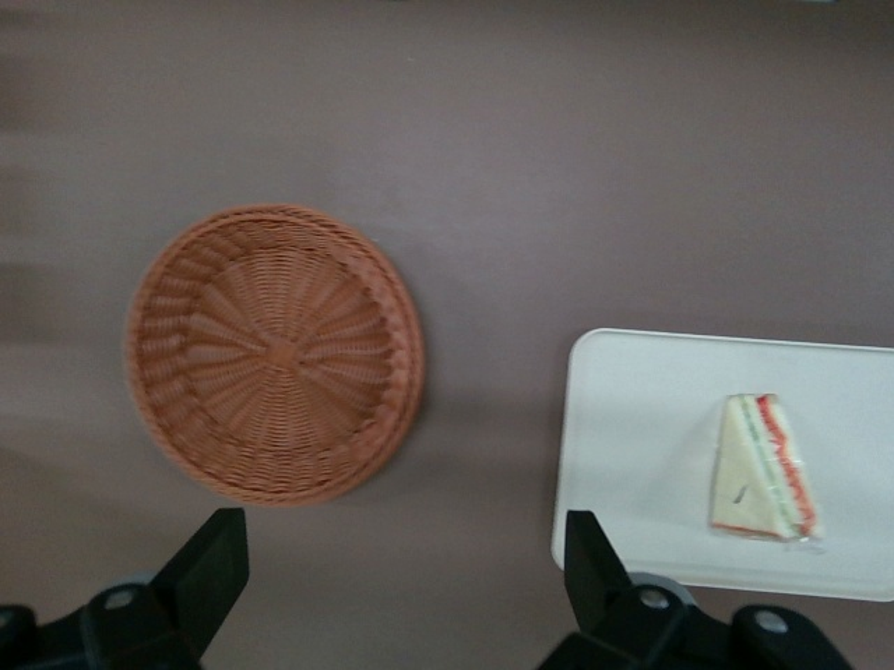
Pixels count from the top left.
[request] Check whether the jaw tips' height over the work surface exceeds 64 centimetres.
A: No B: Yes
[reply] A
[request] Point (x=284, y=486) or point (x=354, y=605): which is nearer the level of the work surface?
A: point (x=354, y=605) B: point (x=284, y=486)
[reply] A
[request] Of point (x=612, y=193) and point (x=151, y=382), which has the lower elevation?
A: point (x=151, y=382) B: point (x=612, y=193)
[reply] B
